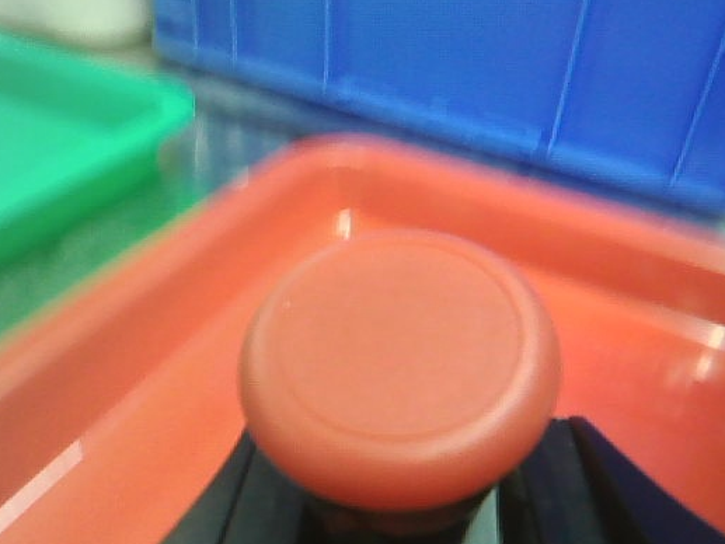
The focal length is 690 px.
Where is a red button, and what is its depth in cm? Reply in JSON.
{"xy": [403, 355], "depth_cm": 7.8}
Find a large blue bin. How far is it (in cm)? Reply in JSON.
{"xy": [701, 89], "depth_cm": 31.7}
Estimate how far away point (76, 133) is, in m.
0.35
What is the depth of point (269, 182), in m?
0.28
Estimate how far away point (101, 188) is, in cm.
29.6
